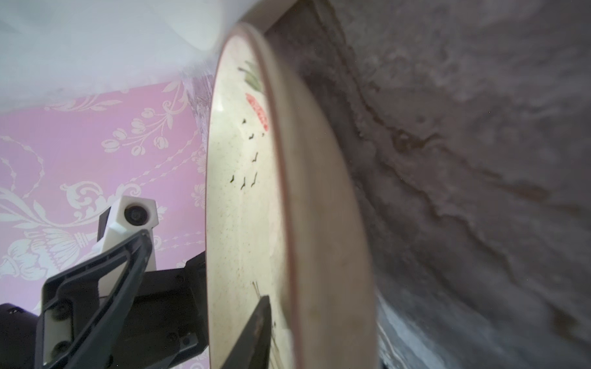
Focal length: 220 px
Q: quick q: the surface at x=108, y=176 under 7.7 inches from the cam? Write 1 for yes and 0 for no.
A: 0
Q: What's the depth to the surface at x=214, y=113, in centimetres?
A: 14.4 centimetres
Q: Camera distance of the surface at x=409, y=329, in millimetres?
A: 88 millimetres
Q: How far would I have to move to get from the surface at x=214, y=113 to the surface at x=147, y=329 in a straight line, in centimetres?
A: 15.2 centimetres
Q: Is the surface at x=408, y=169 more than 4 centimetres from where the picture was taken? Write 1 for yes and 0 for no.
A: 1
